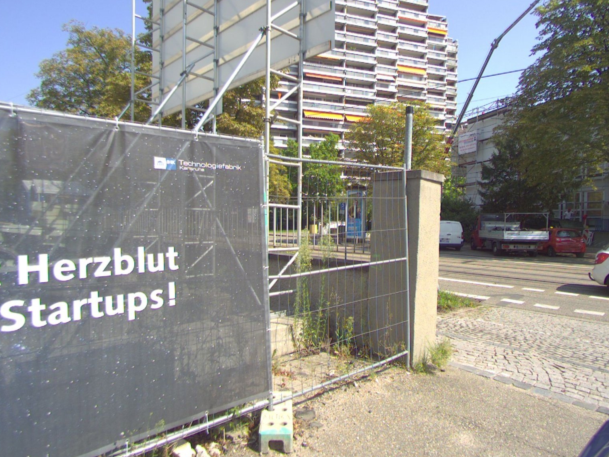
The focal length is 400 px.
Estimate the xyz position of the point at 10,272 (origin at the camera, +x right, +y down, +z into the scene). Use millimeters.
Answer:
(-1394, 199, 1873)

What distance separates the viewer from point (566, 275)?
12181 mm

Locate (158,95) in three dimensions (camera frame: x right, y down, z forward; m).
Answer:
(-0.85, -0.75, 2.30)

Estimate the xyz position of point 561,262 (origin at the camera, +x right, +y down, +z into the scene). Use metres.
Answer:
(10.75, 1.38, 16.62)

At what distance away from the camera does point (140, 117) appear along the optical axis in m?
2.37

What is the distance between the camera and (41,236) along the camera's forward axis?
77.6 inches

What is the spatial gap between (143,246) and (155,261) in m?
0.11

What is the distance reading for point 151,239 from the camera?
7.64ft

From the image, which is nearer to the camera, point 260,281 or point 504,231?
point 260,281

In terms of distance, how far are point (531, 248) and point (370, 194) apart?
18.5 meters

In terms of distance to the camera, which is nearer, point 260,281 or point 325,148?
point 260,281

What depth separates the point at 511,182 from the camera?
25862mm

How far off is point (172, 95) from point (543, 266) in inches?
627

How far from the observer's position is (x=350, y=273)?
470 cm

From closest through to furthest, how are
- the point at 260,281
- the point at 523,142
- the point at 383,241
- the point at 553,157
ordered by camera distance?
the point at 383,241, the point at 260,281, the point at 553,157, the point at 523,142

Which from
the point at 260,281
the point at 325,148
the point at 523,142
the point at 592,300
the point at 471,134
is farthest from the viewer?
the point at 325,148

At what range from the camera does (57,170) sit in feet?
6.68

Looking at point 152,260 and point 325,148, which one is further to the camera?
point 325,148

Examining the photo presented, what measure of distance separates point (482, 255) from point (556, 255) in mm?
3662

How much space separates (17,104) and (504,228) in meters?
22.0

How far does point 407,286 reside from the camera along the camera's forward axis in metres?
9.27

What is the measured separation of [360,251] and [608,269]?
8.06 metres

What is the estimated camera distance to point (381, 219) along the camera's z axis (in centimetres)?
430
